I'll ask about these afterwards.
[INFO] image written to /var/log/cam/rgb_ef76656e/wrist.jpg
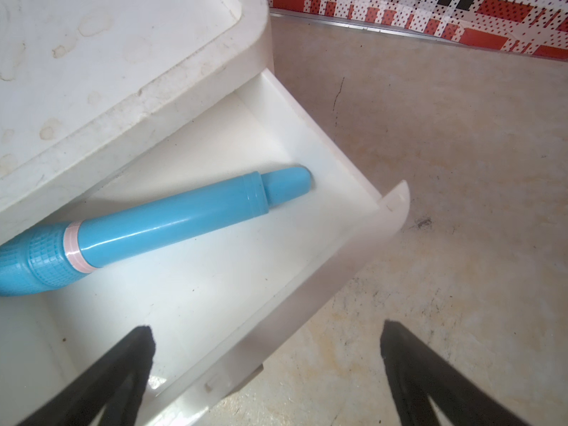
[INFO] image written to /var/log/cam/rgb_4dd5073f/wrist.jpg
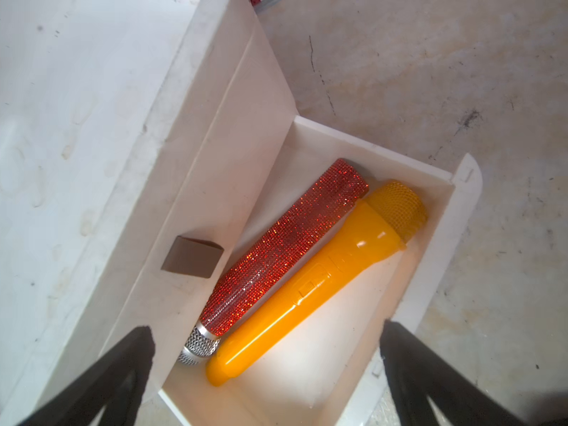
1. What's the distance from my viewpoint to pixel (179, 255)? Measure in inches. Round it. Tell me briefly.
5 inches from the camera.
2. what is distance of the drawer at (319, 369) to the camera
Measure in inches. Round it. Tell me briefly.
Somewhere near 9 inches.
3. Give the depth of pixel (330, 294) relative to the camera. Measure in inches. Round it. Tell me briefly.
Maybe 8 inches.
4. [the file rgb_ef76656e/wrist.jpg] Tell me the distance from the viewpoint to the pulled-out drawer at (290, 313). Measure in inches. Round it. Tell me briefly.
5 inches.
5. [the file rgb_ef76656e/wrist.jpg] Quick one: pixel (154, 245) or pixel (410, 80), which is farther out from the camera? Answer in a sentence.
It would be pixel (410, 80).
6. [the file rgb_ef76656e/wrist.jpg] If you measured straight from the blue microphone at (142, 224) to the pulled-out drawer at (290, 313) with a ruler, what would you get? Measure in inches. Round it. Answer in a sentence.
I'd say 5 inches.
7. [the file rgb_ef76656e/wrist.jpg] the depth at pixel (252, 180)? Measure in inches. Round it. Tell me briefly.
Estimated at 7 inches.
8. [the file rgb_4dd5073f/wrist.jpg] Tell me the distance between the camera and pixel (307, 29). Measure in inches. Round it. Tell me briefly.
Roughly 16 inches.
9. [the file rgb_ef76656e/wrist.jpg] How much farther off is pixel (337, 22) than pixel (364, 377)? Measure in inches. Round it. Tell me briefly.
Something like 6 inches.
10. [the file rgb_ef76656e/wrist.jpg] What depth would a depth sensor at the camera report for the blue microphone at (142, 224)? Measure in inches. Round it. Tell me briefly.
Somewhere near 6 inches.
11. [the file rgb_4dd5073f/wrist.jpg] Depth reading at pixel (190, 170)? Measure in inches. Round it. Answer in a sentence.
It's 5 inches away.
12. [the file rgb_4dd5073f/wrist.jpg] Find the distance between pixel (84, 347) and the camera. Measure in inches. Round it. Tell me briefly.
4 inches.
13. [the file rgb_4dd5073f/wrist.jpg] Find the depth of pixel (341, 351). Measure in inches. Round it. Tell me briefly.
Maybe 9 inches.
